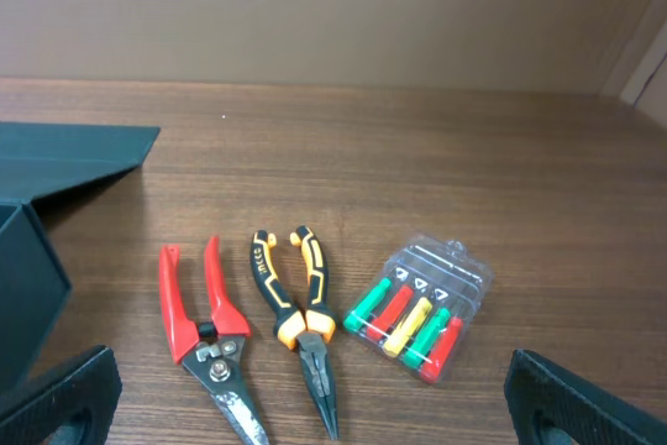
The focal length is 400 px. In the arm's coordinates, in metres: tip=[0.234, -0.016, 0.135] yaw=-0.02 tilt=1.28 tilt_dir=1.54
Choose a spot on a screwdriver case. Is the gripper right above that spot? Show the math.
Screwdriver case: pixel (409, 317)
Spot straight below the gripper: below the picture
Offset right in the picture: about 0.074 m
Offset up in the picture: about 0.117 m
Picture right, in the arm's axes = (cos(yaw), sin(yaw)) = (cos(-0.02), sin(-0.02)) = (1.000, -0.020)
Picture up, in the arm's axes = (-sin(yaw), cos(yaw)) = (0.020, 1.000)
Move = offset right * picture right + offset up * picture up = 0.074 * (1.000, -0.020) + 0.117 * (0.020, 1.000) = (0.076, 0.116) m
New position = tip + move = (0.234, -0.016) + (0.076, 0.116) = (0.310, 0.100) m
Length of the move = sqrt(0.076^2 + 0.116^2) = 0.139 m
Lined up (within 0.02 m)? 0.139 >= 0.02, so no
